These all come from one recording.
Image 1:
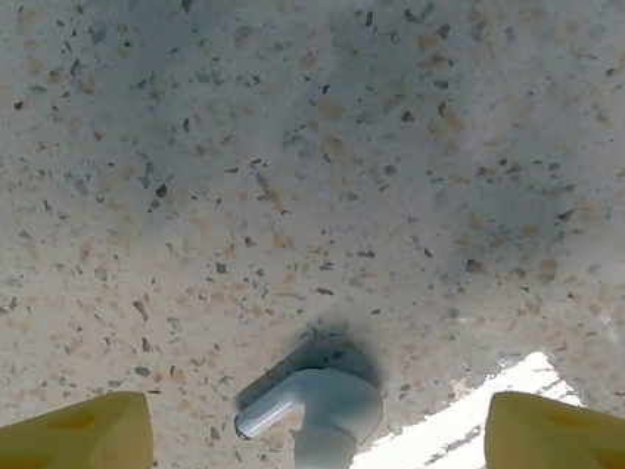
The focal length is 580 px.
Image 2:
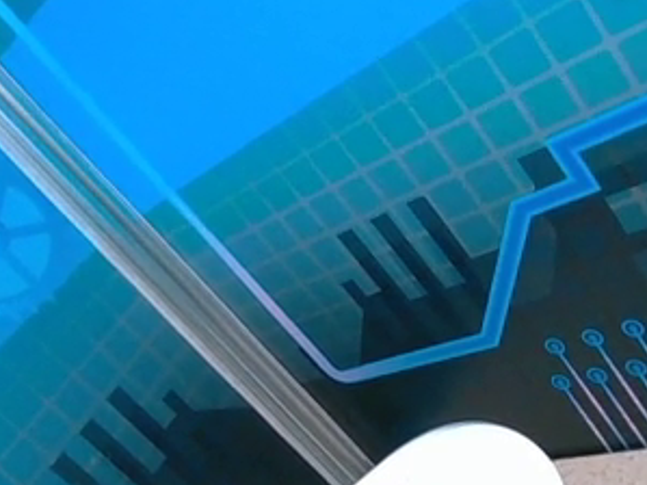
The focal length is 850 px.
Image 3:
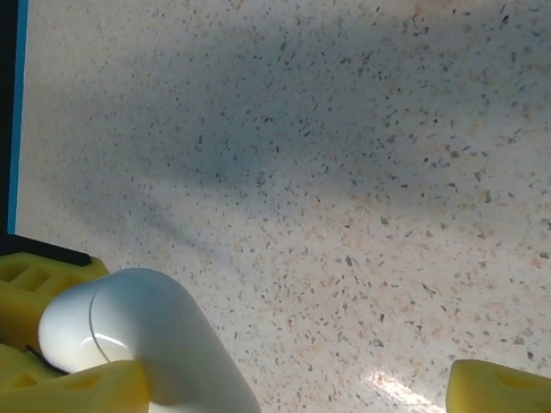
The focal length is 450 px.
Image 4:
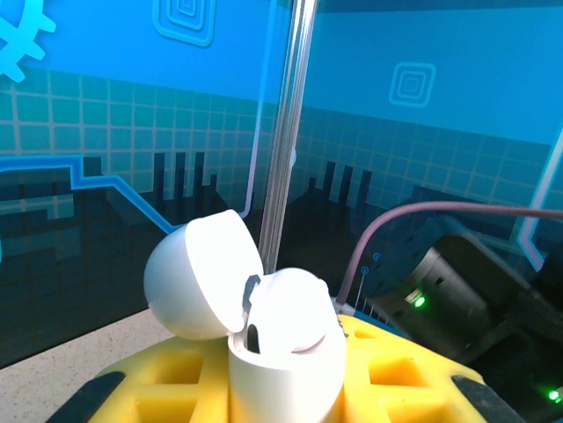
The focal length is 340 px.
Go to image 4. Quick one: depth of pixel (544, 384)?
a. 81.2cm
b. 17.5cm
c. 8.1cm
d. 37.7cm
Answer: b. 17.5cm
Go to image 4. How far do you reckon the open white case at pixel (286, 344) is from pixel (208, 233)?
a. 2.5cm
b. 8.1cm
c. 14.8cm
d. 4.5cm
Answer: a. 2.5cm
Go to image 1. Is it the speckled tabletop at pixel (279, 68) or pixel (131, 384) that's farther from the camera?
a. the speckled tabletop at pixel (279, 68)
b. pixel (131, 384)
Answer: b. pixel (131, 384)
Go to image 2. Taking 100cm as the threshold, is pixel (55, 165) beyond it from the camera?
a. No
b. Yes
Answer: a. No
